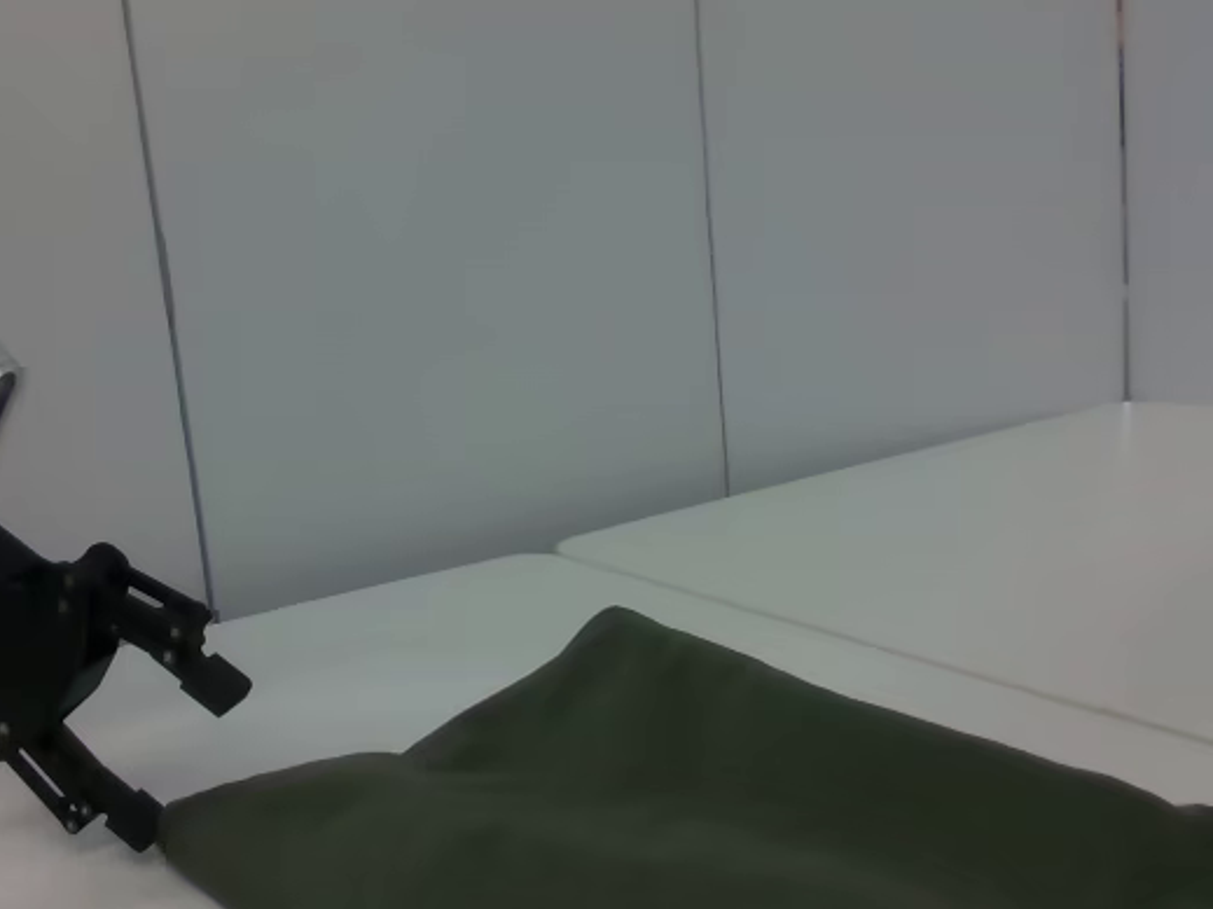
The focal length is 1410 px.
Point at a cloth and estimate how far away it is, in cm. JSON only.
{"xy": [669, 809], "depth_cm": 51.1}
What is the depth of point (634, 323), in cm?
100.0
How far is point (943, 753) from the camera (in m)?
0.54
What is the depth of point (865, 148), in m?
1.06
